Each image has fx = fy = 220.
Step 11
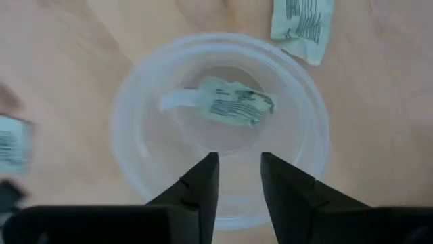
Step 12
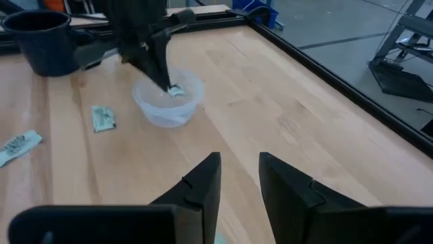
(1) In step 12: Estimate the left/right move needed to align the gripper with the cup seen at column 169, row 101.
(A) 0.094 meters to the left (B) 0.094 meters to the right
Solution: (A)
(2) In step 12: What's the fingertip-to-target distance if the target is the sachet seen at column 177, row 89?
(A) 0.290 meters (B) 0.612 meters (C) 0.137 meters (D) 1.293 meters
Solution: (A)
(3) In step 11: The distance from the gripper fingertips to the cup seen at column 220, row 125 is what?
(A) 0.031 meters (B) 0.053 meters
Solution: (B)
